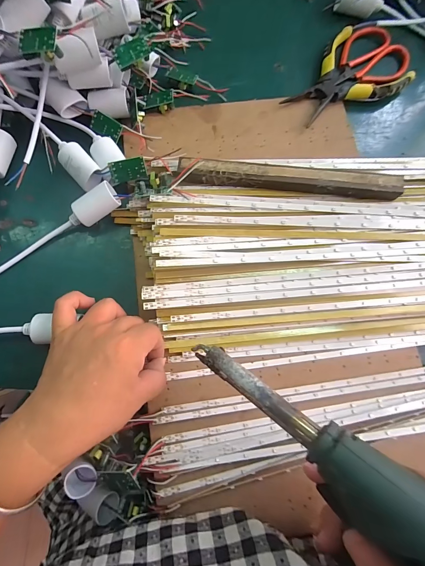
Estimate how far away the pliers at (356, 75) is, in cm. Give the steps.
Edge pixels: (391, 38), (306, 127)
Actual size across the line of sight ≈ 14.5 cm
Size in the image = √((391 − 306)² + (127 − 38)²) = 123 px
Focal length ≈ 280 px
Distance = focal length × actual size / size in the image = 280 × 14.5 / 123 = 33.0 cm
